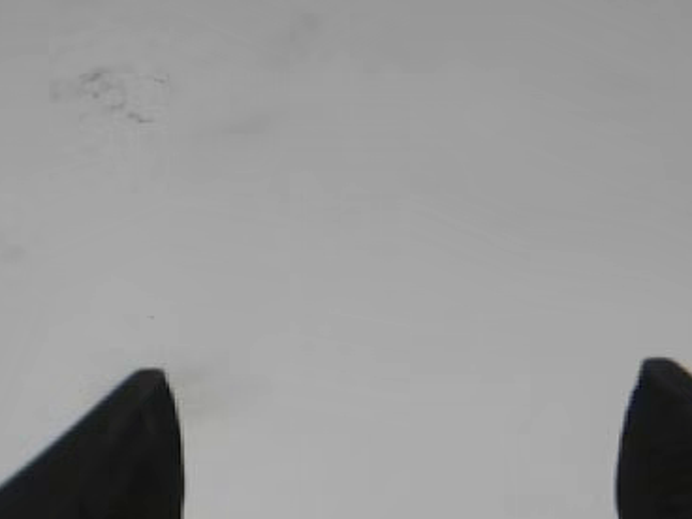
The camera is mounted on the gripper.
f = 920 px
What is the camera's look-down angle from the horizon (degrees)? 53
